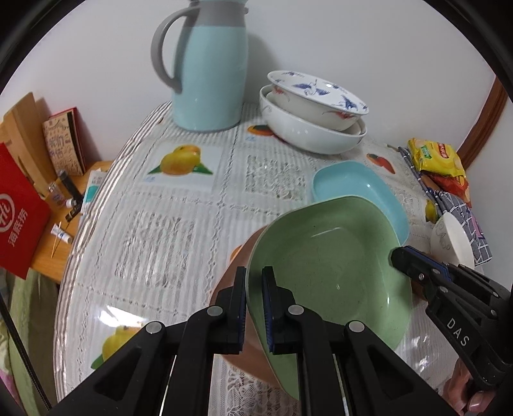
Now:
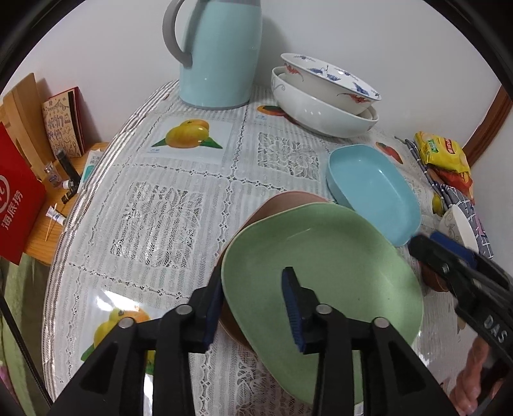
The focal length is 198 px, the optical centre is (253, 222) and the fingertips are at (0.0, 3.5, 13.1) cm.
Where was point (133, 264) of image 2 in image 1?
[135, 285]
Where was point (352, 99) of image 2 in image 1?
[338, 116]
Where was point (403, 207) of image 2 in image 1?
[391, 220]
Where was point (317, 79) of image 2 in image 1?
[302, 99]
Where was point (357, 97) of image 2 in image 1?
[342, 114]
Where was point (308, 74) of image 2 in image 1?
[293, 95]
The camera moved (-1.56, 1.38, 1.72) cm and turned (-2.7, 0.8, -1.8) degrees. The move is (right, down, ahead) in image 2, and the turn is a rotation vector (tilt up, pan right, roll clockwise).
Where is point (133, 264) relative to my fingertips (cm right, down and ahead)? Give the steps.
Same point in image 1: (135, 285)
Lens distortion: too large to triangulate
Depth by eye ≈ 13.8 cm
Right of the camera ≈ -9.8 cm
Down from the camera ≈ 3.4 cm
From the fingertips = (right, down, depth) - fingertips = (-9.8, 3.4, 13.8) - (0.0, 3.5, 13.1) = (-9.8, -0.1, 0.7) cm
Between the fingers? no
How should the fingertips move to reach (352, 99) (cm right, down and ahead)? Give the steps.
Same point in image 1: (338, 116)
Lens distortion: too large to triangulate
Depth by eye ≈ 20.5 cm
Right of the camera ≈ 13.5 cm
Down from the camera ≈ -16.8 cm
From the fingertips = (right, down, depth) - fingertips = (13.5, -16.8, 20.5) - (0.0, 3.5, 13.1) = (13.5, -20.3, 7.4) cm
Between the fingers? no
